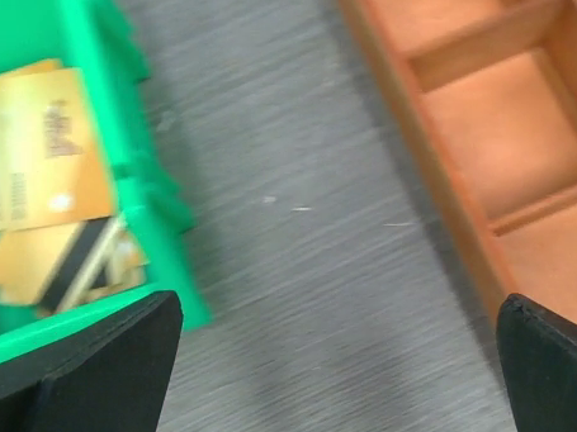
### teleop check: sideways distance from claw to the orange compartment tray at (525, 93)?
1) left: 0.095 meters
2) right: 0.095 meters
2)

### Along the direction of approach, how far does the orange compartment tray at (525, 93) lie ahead of the tips?
1) 0.344 meters
2) 0.516 meters
3) 0.229 meters
4) 0.153 meters
4)

